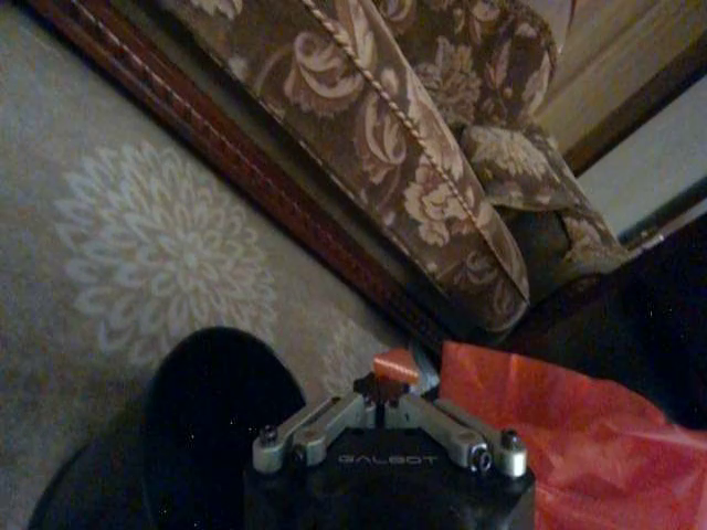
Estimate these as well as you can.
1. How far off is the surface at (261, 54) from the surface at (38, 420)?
0.509 m
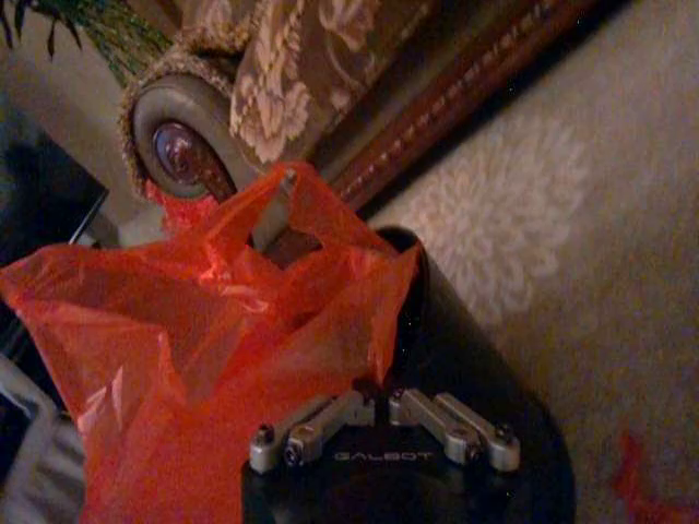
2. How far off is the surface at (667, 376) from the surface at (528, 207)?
0.302 m
